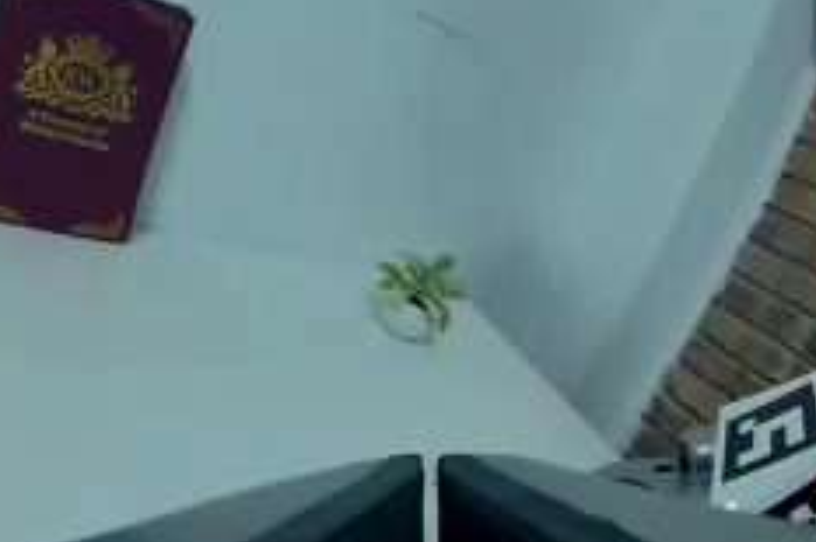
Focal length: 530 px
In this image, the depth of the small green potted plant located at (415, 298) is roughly 0.50 meters.
